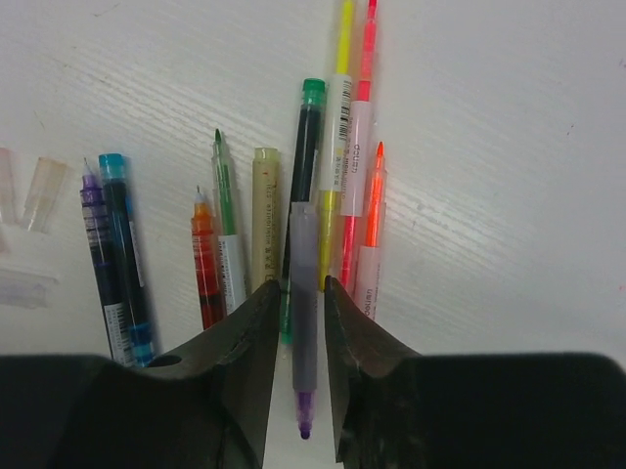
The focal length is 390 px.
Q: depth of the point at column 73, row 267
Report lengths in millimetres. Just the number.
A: 171
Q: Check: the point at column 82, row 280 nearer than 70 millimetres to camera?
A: No
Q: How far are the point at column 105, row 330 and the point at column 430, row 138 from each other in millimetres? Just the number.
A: 169
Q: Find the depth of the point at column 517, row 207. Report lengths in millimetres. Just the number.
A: 171
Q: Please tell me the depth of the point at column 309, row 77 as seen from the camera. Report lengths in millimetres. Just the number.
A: 164
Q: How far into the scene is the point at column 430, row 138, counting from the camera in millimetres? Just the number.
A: 167
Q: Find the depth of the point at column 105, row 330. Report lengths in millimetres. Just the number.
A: 175
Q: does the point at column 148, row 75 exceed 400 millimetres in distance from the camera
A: No
